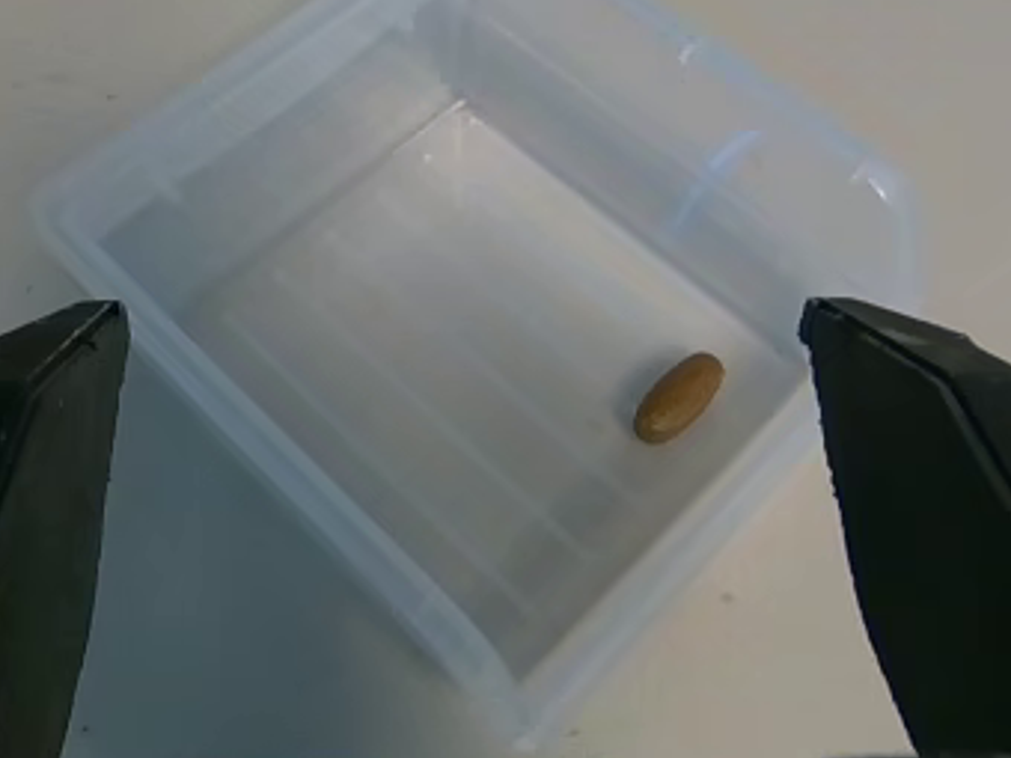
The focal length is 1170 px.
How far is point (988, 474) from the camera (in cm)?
8.9
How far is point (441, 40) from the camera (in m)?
0.24
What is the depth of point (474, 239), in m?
0.24
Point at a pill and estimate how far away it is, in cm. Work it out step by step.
Position in the image: (679, 396)
Edge pixels: (637, 438), (717, 358)
Apparent size = sqrt((717 - 637)^2 + (438 - 358)^2) = 113 px
Real size ≈ 2.1 cm
Depth = focal length * real size / apparent size = 1170 * 2.1 / 113 = 21.7 cm
